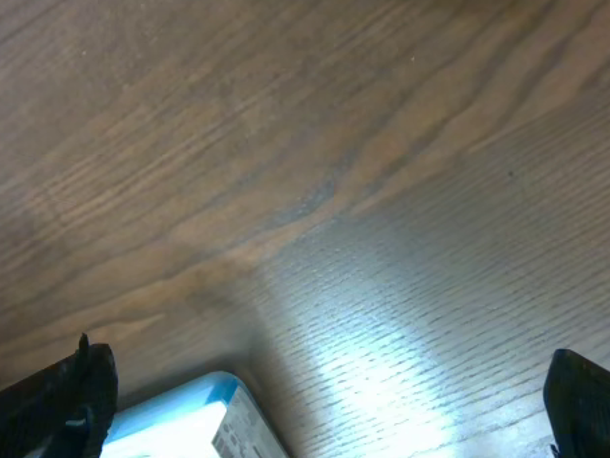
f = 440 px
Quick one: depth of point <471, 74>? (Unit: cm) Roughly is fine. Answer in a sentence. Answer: Seen from the camera, point <471, 74> lies at a depth of 23 cm.
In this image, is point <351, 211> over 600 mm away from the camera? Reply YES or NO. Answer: NO
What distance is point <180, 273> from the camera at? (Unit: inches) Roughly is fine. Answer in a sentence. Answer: From the viewpoint of this photo, point <180, 273> is 11 in away.
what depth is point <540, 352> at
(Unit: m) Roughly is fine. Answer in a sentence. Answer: The depth of point <540, 352> is 0.25 m.
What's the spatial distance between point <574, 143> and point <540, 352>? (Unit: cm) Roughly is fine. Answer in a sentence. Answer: The vector from point <574, 143> to point <540, 352> has a length of 12 cm.
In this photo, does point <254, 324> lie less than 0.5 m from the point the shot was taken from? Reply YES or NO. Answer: YES
